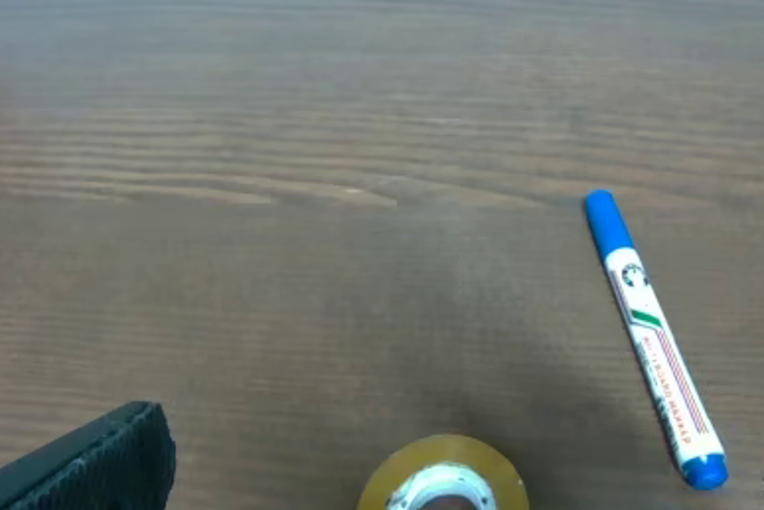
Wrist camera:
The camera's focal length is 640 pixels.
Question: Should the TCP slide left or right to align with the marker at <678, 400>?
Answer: right

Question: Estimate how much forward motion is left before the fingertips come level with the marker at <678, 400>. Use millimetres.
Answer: 110 millimetres

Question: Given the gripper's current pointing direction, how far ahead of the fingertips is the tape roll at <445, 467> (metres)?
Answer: 0.085 metres

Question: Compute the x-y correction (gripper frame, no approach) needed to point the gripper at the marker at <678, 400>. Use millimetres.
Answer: right by 79 millimetres, then down by 92 millimetres

